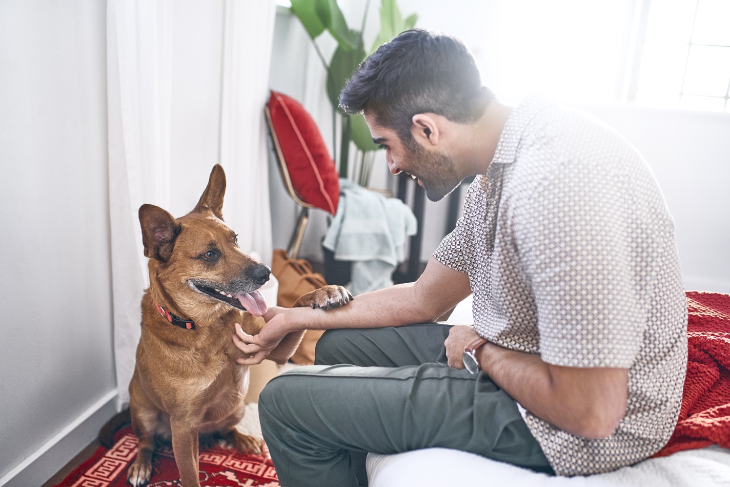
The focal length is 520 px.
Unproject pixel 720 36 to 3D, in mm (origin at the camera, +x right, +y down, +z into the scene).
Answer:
(2501, -1454, 3682)

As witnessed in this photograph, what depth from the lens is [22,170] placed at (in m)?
1.33

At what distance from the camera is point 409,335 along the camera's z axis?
1.29 meters

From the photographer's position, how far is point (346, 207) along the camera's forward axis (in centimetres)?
302

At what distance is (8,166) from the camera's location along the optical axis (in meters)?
1.29

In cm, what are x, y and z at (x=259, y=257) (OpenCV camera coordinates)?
(-55, 7, 276)

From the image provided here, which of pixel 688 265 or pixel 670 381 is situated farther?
pixel 688 265

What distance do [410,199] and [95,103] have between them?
8.30ft

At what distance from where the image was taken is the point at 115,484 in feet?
5.00

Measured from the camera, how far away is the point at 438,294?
1.30 m

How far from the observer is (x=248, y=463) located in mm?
1648

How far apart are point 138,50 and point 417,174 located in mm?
1032

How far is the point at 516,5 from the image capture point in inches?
145

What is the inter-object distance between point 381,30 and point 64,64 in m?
2.22

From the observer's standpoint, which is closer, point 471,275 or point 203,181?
point 471,275

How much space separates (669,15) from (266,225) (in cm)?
318

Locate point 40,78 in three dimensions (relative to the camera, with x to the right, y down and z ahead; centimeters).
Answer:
(-85, -43, 136)

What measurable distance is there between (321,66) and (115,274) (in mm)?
2499

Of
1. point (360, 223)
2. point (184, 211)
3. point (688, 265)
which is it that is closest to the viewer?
point (184, 211)

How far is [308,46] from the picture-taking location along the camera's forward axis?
3.66 m

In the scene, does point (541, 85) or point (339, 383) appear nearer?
point (339, 383)

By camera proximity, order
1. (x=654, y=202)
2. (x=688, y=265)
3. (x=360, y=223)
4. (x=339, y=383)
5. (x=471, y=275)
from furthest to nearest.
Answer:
1. (x=688, y=265)
2. (x=360, y=223)
3. (x=471, y=275)
4. (x=339, y=383)
5. (x=654, y=202)

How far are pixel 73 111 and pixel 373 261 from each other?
6.05 feet
